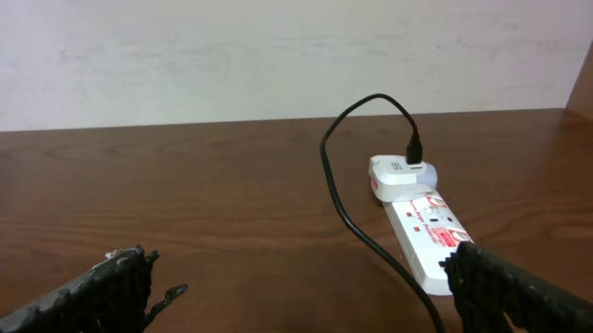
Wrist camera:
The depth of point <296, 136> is 53.7 cm.
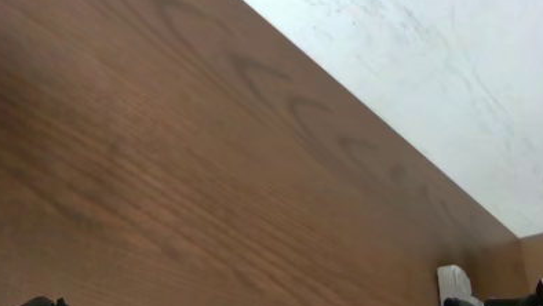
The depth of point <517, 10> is 56.6 cm.
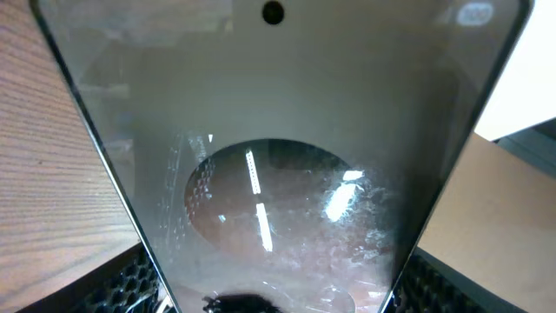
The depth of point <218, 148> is 7.6 cm.
